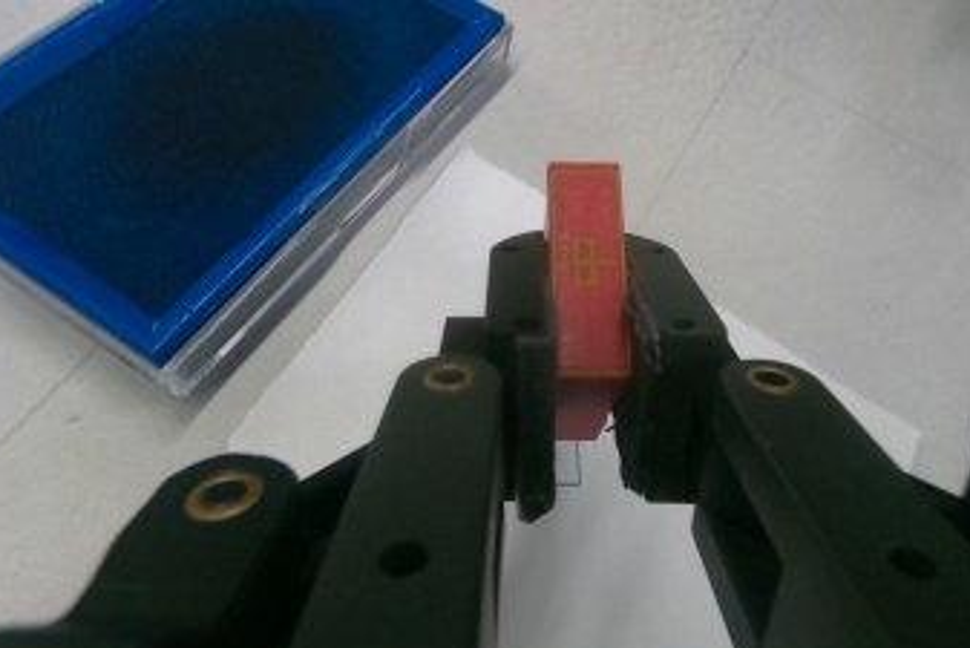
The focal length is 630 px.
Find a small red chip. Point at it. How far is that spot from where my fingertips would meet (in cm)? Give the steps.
Where the fingertips would meet: at (560, 318), depth: about 10.8 cm
Small red chip: at (585, 231), depth: about 10.3 cm
Ahead = object depth - fingertip depth = 10.3 - 10.8 = -0.5 cm
Right of the fingertips: about 0.4 cm
Down from the fingertips: about -1.4 cm
Straight-line distance = sqrt(ahead^2 + right^2 + down^2) = sqrt((-0.5)^2 + 0.4^2 + (-1.4)^2) = 1.5 cm
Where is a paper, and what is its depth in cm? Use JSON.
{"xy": [611, 612], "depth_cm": 13.4}
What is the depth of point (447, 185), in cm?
17.2
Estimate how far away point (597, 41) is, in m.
0.20
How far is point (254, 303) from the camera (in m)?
0.14
